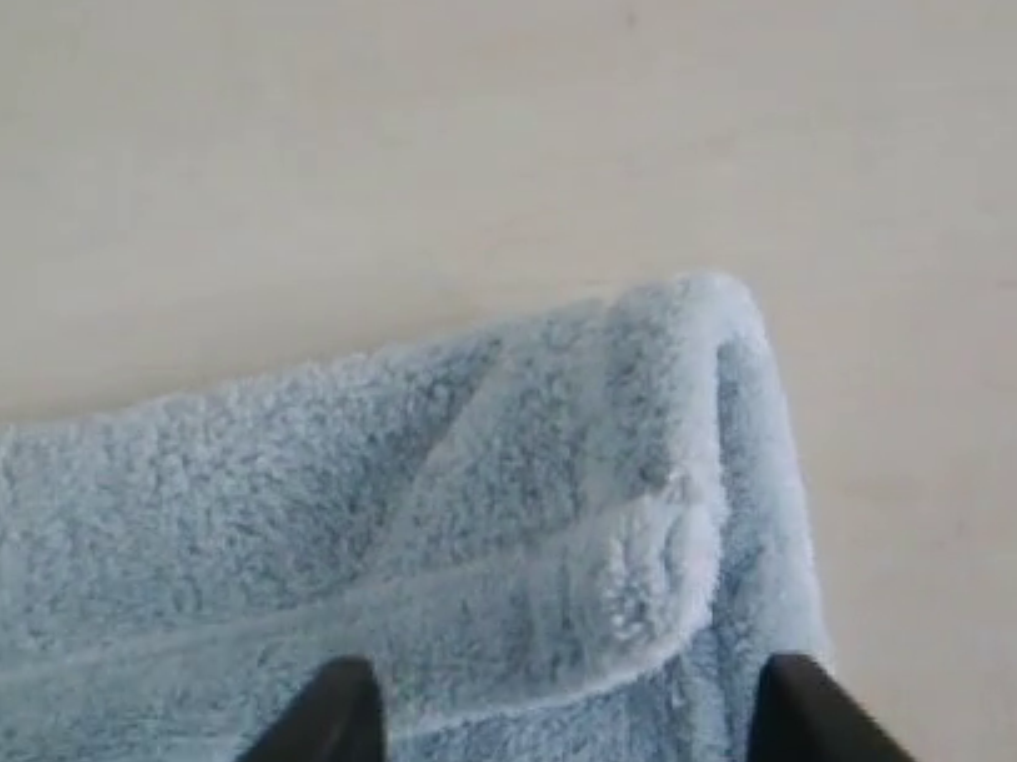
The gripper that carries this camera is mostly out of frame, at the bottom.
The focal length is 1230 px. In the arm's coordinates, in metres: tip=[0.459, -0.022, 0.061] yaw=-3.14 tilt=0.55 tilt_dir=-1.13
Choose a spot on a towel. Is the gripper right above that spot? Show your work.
Towel: pixel (46, 620)
Spot straight below the gripper: (671, 692)
Offset right in the image ≈ -0.099 m
Offset up in the image ≈ 0.008 m
Image right, in the arm's axes = (cos(yaw), sin(yaw)) = (cos(-3.14), sin(-3.14)) = (-1.000, -0.002)
Image up, in the arm's axes = (-sin(yaw), cos(yaw)) = (0.002, -1.000)
Move = offset right · image right + offset up · image up = -0.099 · (-1.000, -0.002) + 0.008 · (0.002, -1.000) = (0.099, -0.008) m
New position = tip + move = (0.459, -0.022) + (0.099, -0.008) = (0.558, -0.030) m
Length of the move = √(0.099² + (-0.008)²) = 0.099 m
Lined up (within 0.02 m)? 0.099 ≥ 0.02, so no
